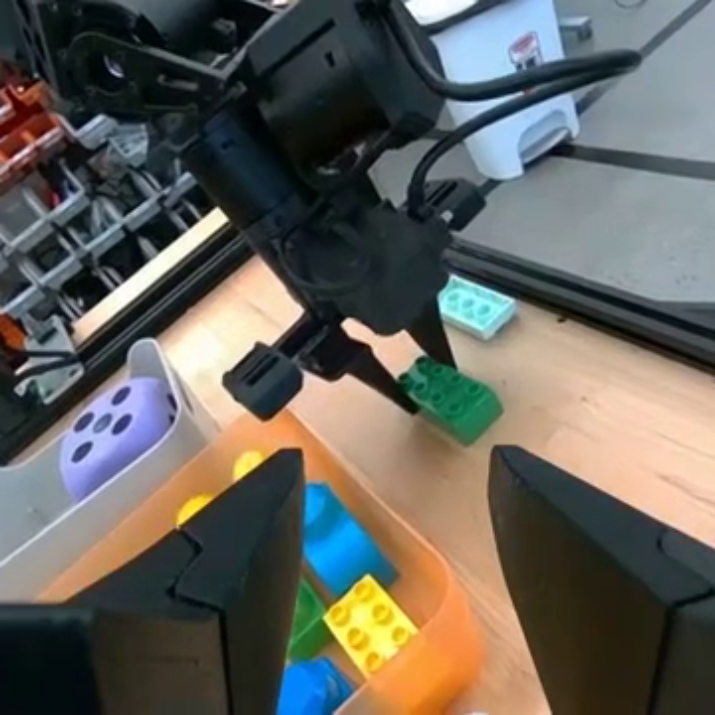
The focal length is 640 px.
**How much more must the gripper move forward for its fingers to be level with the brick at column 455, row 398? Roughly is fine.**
10 inches more.

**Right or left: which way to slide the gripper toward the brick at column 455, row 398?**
Right, no doubt.

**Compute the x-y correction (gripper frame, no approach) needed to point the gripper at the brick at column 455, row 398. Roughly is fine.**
Move the gripper 2 inches to the right and 4 inches down.

